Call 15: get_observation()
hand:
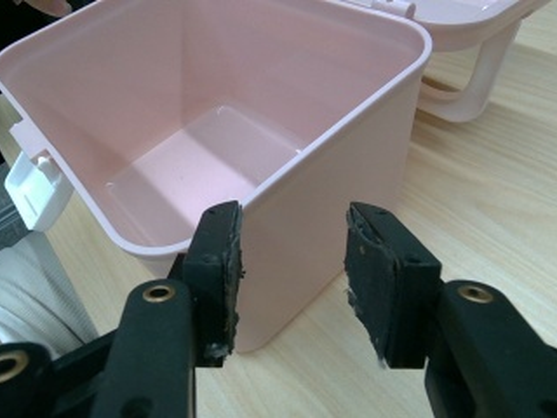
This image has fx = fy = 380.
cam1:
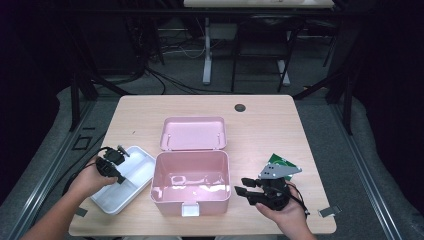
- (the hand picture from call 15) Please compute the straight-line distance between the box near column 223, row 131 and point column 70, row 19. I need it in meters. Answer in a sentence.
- distance from the box near column 223, row 131 to point column 70, row 19 is roughly 0.142 metres
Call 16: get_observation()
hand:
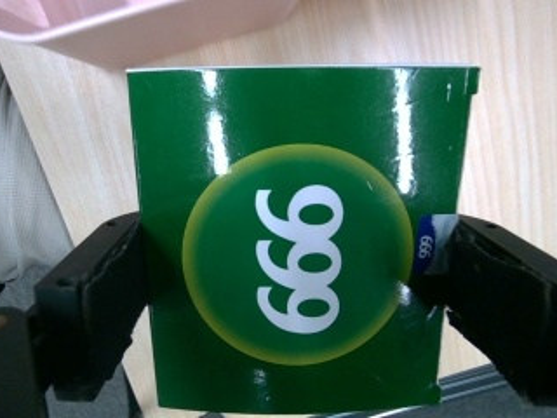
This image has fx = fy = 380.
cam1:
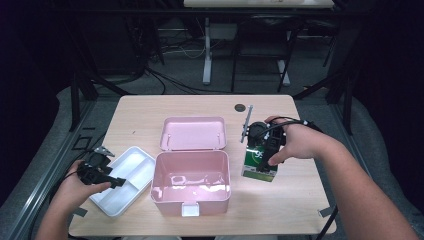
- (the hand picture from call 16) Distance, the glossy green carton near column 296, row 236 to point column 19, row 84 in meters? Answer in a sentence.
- The glossy green carton near column 296, row 236 and point column 19, row 84 are 0.264 metres apart.
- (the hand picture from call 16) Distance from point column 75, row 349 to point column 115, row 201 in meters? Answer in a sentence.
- Point column 75, row 349 lies at a distance from point column 115, row 201 of about 0.235 metres.
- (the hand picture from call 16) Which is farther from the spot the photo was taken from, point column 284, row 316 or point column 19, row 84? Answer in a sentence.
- Of point column 284, row 316 and point column 19, row 84, the one farther from the camera is point column 19, row 84.
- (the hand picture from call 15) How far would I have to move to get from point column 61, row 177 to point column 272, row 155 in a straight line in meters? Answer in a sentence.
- The Euclidean distance from point column 61, row 177 to point column 272, row 155 measures 0.174 metres.
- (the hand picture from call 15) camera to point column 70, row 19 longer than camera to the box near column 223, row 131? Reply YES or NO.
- NO.
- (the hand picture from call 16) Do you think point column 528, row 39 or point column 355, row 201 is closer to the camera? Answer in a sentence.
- Of the two, point column 528, row 39 and point column 355, row 201, the one nearest the camera is point column 355, row 201.
